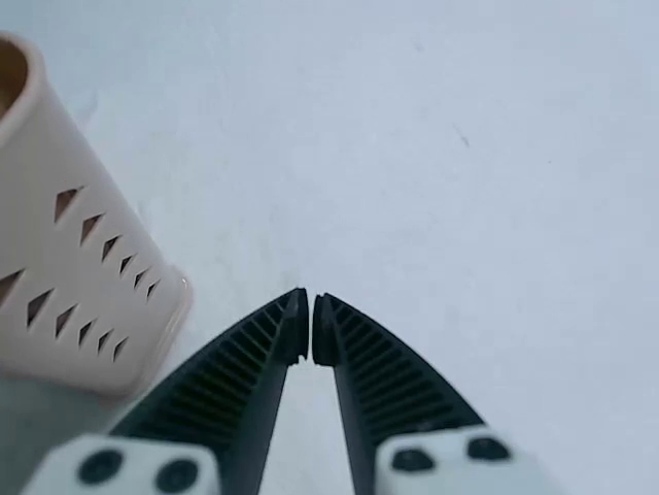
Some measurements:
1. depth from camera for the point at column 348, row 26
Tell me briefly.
Roughly 13.4 inches from the viewpoint.
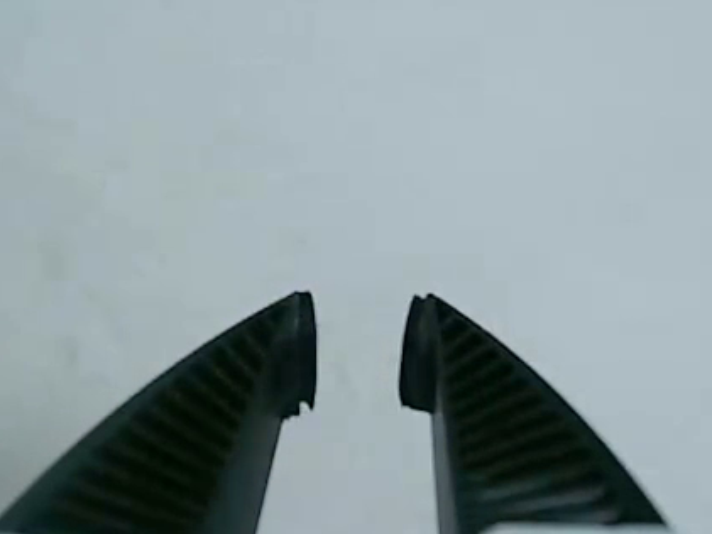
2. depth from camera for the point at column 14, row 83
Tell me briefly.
Roughly 12.3 inches from the viewpoint.
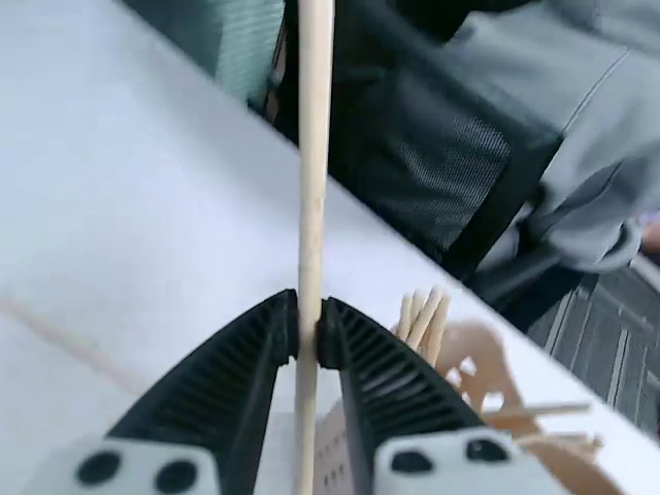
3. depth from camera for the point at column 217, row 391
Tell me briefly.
Roughly 3.8 inches from the viewpoint.
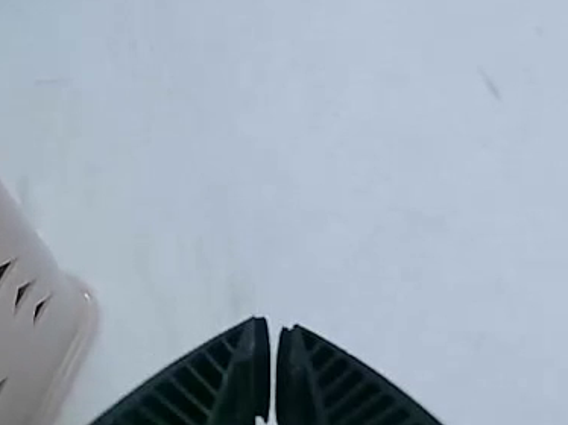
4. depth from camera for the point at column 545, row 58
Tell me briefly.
Roughly 12.5 inches from the viewpoint.
